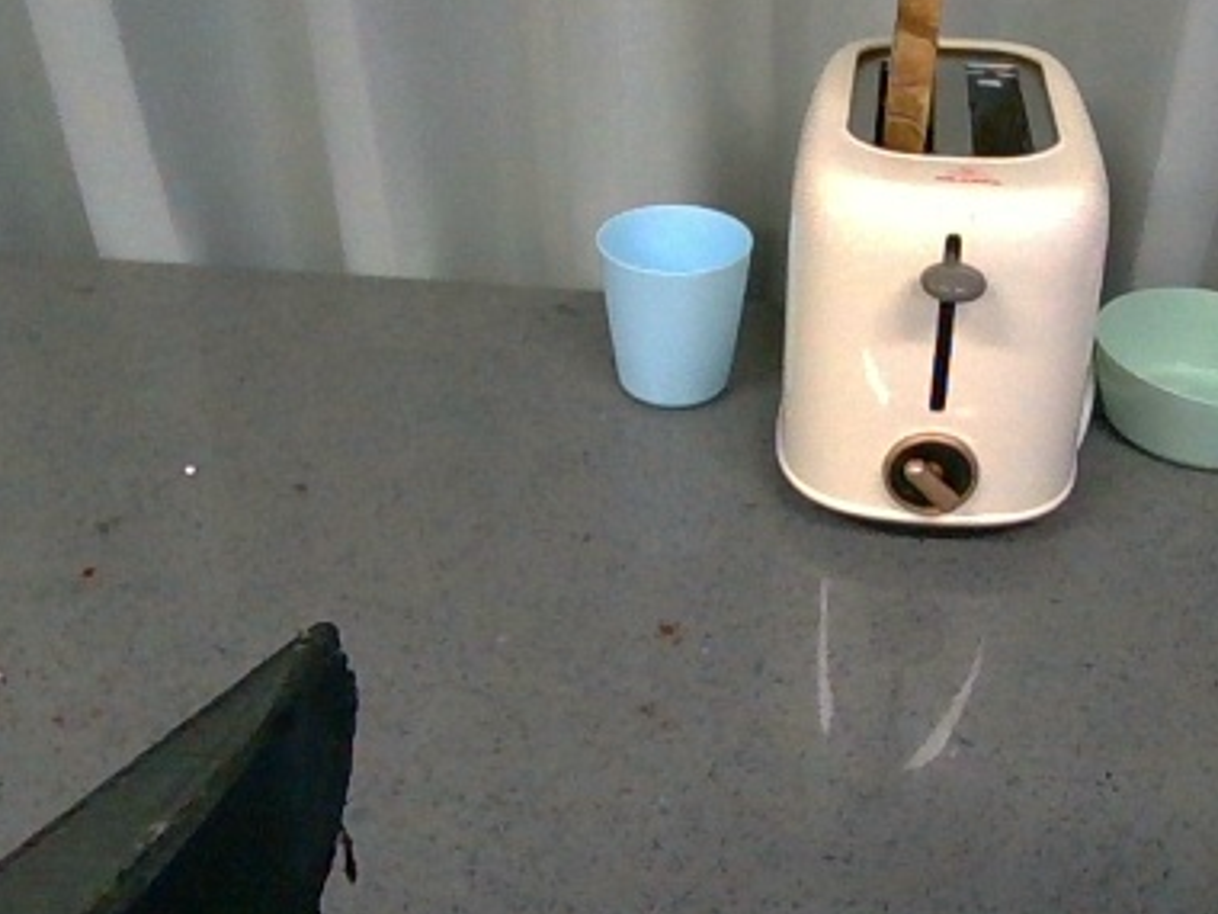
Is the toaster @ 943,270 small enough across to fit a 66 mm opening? no
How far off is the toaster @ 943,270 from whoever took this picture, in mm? 478 mm
